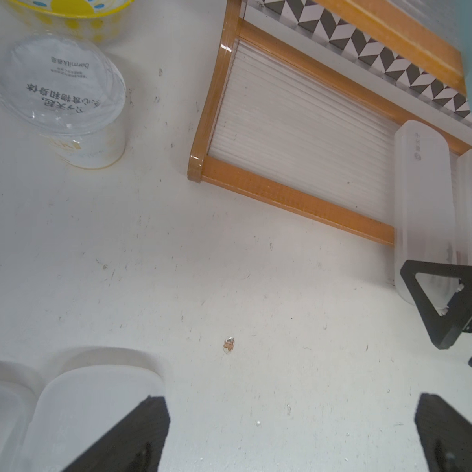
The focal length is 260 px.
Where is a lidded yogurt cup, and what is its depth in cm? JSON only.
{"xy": [62, 102], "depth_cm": 17.4}
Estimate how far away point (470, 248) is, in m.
0.334
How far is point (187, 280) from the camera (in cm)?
23.5
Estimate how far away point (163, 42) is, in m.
0.274
